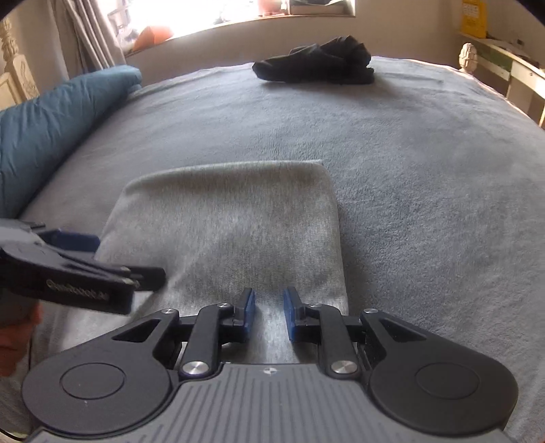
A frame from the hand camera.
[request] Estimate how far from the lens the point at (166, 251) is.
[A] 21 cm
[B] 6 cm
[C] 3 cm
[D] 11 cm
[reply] [A] 21 cm
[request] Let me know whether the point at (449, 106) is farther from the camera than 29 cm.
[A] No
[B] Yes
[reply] [B] Yes
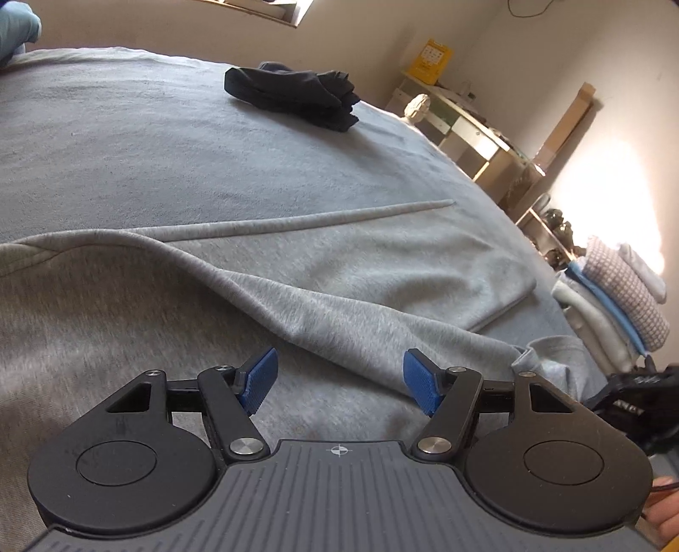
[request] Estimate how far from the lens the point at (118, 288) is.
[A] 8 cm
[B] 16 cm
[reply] [B] 16 cm
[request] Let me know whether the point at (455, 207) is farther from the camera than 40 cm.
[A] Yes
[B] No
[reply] [A] Yes
